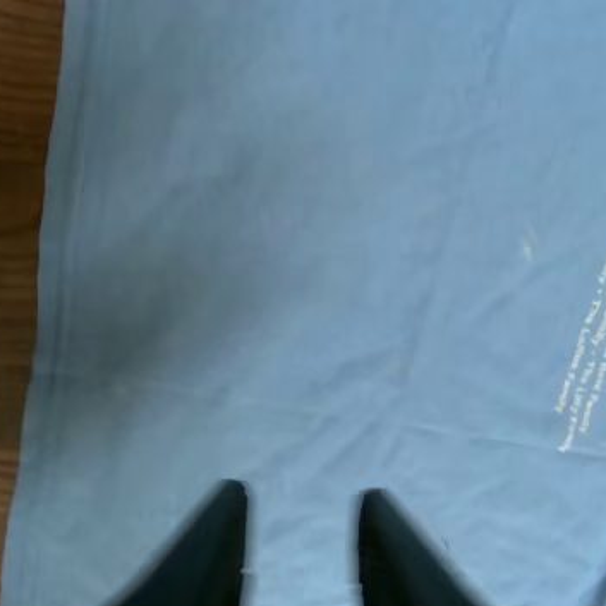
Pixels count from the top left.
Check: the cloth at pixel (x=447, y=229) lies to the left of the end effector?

No.

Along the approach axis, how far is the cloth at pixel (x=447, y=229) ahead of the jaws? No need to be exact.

16 cm more.

